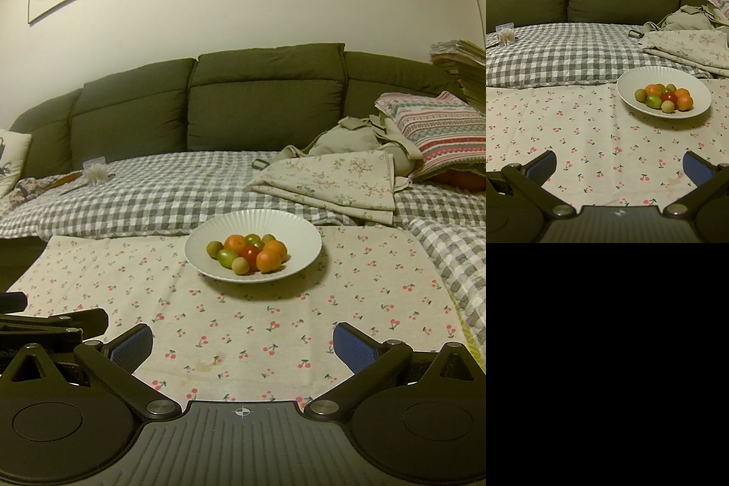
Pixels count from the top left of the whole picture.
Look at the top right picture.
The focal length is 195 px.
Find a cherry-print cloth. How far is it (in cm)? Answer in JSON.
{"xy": [570, 130], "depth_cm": 36.1}
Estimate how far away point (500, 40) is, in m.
0.57
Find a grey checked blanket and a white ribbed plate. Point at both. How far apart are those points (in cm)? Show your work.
Grey checked blanket: at (570, 56), depth ≈ 49.5 cm
White ribbed plate: at (702, 93), depth ≈ 42.0 cm
Gap in the image plane ≈ 33.7 cm
Depth gap = 49.5 - 42.0 = 7.5 cm
Total distance = sqrt(gap in the image plane^2 + depth gap^2) = sqrt(33.7^2 + 7.5^2) = 34.5 cm
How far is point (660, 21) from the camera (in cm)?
83.8
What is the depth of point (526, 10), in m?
0.82
